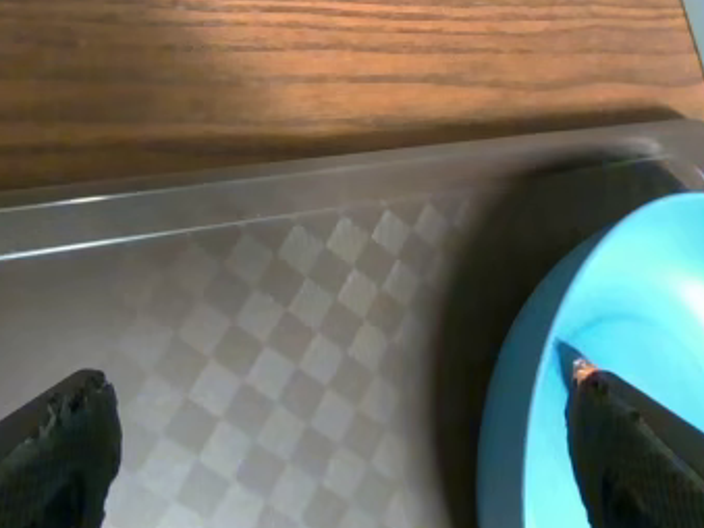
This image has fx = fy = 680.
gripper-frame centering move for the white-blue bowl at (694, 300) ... 150 mm right, 104 mm down.
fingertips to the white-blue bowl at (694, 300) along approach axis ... 161 mm.
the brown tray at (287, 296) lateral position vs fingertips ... 17 mm left.
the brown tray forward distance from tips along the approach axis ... 104 mm.
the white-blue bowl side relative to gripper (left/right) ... Right.
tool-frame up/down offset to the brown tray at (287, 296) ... 58 mm down.
